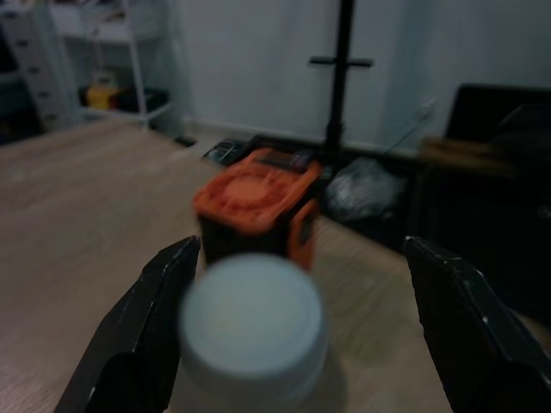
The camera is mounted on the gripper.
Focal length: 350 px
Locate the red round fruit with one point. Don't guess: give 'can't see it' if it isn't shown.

can't see it

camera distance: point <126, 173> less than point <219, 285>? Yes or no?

No.

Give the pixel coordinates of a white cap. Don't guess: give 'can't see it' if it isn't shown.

<252, 314>

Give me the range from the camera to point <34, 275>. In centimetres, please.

26.5 centimeters.

